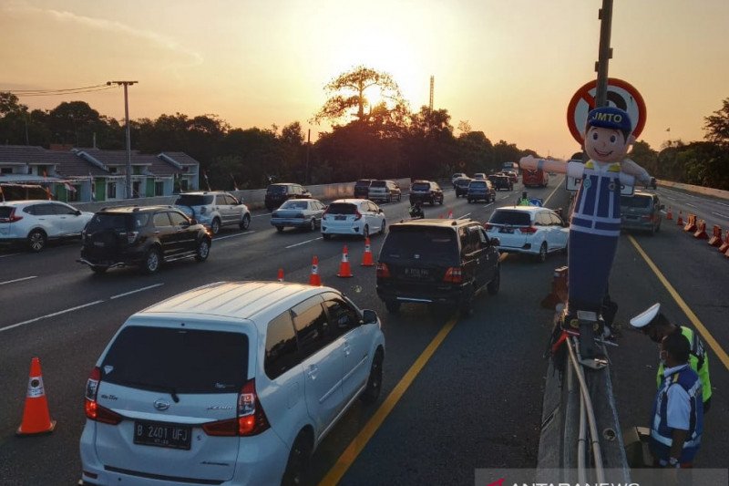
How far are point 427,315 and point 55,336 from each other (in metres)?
6.76

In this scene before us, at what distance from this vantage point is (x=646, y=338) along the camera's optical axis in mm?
10805

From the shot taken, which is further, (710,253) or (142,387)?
(710,253)

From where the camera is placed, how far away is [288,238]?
2648 cm

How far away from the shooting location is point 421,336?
10.9 metres

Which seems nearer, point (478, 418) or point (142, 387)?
point (142, 387)

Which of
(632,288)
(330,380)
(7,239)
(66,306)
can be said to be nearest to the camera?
(330,380)

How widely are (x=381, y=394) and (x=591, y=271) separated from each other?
304 centimetres

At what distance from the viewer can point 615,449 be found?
4.49 meters

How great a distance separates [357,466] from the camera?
19.6ft

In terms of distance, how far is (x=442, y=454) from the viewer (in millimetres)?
6262

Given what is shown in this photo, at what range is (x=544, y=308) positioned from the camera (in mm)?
13008

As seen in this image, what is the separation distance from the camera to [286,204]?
2939 centimetres

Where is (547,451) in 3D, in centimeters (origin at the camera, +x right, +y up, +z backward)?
(170, -195, -586)

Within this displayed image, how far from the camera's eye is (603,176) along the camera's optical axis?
6789mm

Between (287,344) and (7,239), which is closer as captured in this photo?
(287,344)

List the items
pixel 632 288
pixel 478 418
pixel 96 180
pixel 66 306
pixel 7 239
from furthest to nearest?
pixel 96 180, pixel 7 239, pixel 632 288, pixel 66 306, pixel 478 418

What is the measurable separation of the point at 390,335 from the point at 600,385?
5.42 metres

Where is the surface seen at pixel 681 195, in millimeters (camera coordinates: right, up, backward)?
(37404, 5597, -74188)

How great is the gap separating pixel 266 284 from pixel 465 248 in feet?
20.3

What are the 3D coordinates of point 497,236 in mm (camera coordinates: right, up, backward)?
(4077, 196, -19312)

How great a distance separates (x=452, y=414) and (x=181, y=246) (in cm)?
1327

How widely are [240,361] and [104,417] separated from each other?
3.67 ft
